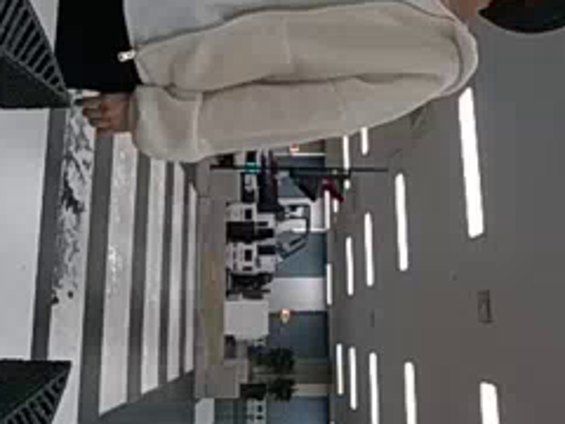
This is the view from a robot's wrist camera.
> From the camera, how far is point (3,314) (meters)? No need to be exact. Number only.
0.5
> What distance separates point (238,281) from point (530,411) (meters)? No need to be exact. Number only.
5.5
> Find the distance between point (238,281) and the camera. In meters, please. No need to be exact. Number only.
8.4
